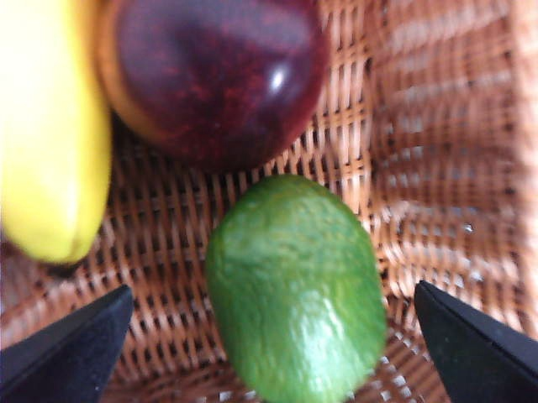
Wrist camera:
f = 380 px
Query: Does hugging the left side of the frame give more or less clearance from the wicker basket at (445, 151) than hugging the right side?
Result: More.
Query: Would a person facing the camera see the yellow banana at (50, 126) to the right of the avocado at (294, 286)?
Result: Yes.
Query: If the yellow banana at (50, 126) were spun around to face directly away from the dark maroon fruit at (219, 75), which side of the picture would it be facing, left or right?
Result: Left.
